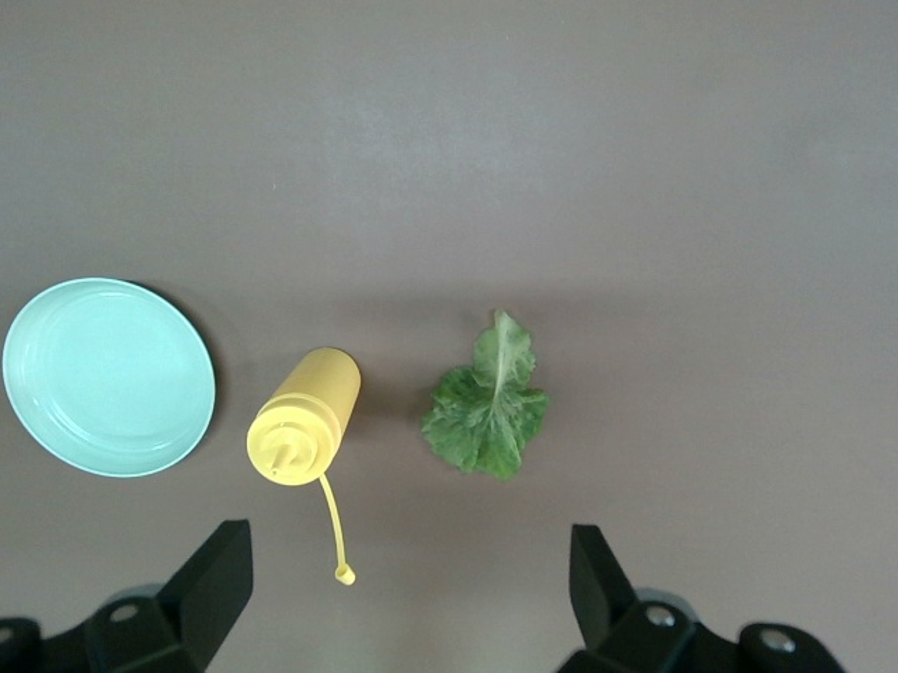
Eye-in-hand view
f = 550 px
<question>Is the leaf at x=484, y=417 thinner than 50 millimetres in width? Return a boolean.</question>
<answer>false</answer>
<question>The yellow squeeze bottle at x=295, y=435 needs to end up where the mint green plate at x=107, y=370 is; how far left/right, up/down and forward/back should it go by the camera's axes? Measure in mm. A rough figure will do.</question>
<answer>left 233 millimetres, up 35 millimetres, forward 157 millimetres</answer>
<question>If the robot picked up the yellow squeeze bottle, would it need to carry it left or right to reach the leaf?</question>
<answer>right</answer>
